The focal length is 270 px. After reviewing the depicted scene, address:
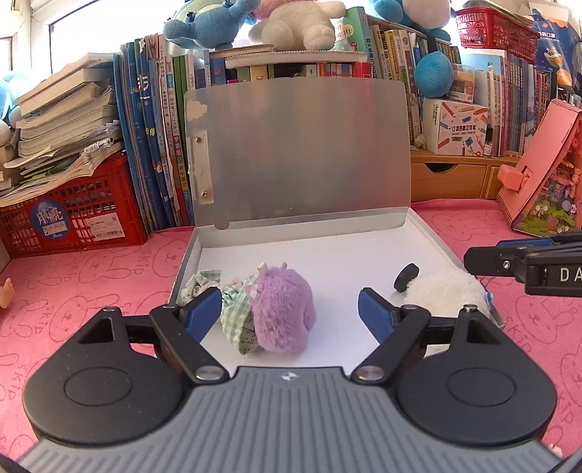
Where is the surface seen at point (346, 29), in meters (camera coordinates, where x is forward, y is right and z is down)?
(0.357, 0.093, -0.331)

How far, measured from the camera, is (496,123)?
0.391 meters

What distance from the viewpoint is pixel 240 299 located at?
0.677ft

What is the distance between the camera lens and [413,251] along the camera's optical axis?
0.329m

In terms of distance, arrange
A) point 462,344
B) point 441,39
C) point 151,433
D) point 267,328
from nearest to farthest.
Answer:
1. point 151,433
2. point 462,344
3. point 267,328
4. point 441,39

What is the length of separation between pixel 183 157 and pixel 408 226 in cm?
33.8

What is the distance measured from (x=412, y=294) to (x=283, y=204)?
0.212 m

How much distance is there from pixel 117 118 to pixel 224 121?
0.159 metres

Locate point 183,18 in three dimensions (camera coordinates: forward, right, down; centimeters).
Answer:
(30.4, -16.6, -32.6)

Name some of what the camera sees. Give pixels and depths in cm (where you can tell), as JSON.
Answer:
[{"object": "green checked cloth", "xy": [233, 309], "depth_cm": 20.5}, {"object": "black ear", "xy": [407, 278], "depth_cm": 25.3}, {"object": "purple plush toy", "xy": [281, 312], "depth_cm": 19.7}, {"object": "pink toy house", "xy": [541, 174]}, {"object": "red crate", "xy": [72, 218], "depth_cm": 34.1}, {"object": "open white box", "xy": [327, 262], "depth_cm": 32.3}]

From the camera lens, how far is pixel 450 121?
379 millimetres

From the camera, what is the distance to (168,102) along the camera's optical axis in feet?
1.039

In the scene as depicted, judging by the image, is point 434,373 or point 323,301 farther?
point 323,301

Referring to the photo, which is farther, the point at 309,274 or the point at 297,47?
the point at 297,47

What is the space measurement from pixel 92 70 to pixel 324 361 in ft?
1.432

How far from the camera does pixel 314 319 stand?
0.776ft

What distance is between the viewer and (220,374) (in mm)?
60

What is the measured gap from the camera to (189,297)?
0.788 ft
